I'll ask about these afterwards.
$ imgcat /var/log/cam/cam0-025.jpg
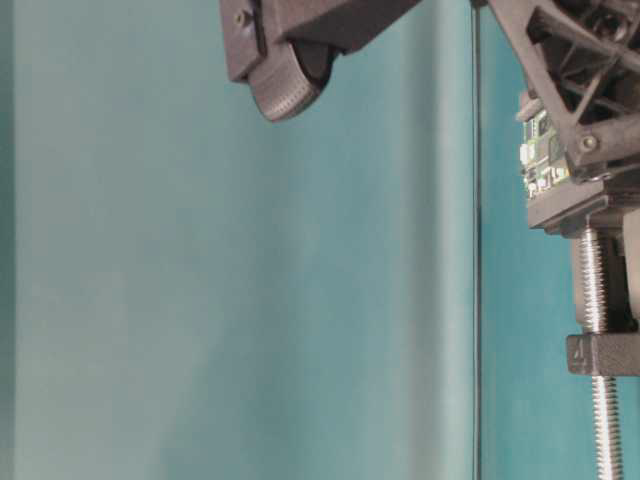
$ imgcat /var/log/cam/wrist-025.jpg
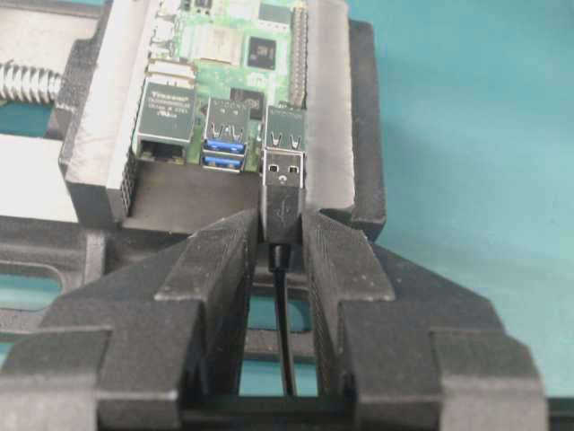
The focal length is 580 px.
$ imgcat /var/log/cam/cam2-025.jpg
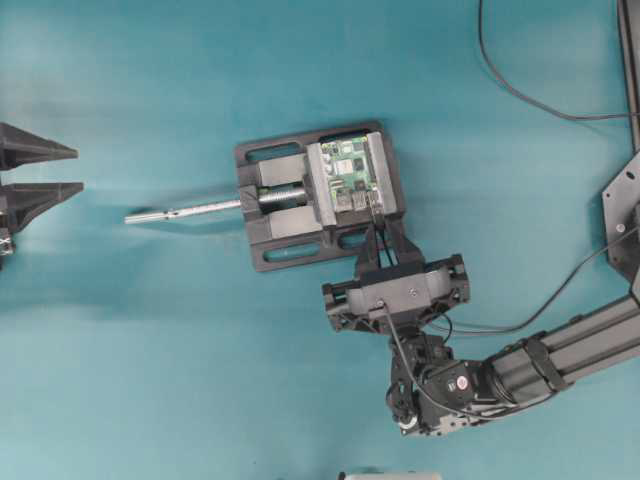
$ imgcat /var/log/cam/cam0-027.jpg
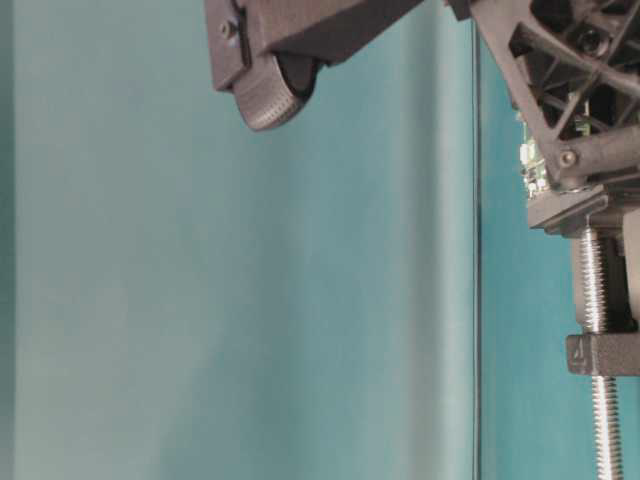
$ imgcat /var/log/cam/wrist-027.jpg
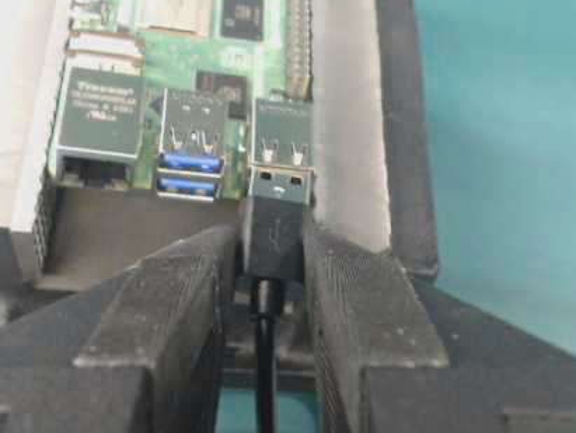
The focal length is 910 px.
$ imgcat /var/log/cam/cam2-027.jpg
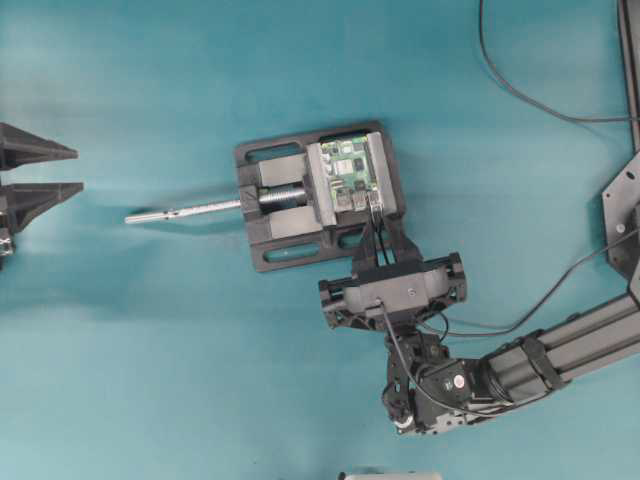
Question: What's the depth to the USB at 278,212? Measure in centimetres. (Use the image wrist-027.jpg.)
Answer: The distance between the lens and the USB at 278,212 is 17.2 cm.

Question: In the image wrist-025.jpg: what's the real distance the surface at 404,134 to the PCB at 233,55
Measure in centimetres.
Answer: The PCB at 233,55 lies at a distance from the surface at 404,134 of about 10.9 cm.

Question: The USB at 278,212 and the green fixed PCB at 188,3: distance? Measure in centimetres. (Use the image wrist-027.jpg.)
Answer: The actual distance between the USB at 278,212 and the green fixed PCB at 188,3 is close to 7.3 cm.

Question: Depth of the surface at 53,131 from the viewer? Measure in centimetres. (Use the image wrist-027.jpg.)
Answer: The surface at 53,131 has a depth from the camera of 19.5 cm.

